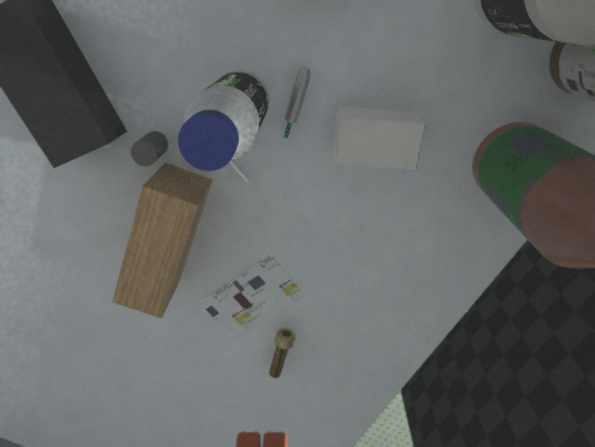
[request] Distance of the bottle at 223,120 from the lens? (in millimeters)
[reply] 244
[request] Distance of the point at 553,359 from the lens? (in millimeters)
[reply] 686
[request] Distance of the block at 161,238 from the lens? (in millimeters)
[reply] 357
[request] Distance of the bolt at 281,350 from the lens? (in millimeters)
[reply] 452
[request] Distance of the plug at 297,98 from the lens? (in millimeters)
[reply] 359
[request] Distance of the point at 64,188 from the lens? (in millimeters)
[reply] 405
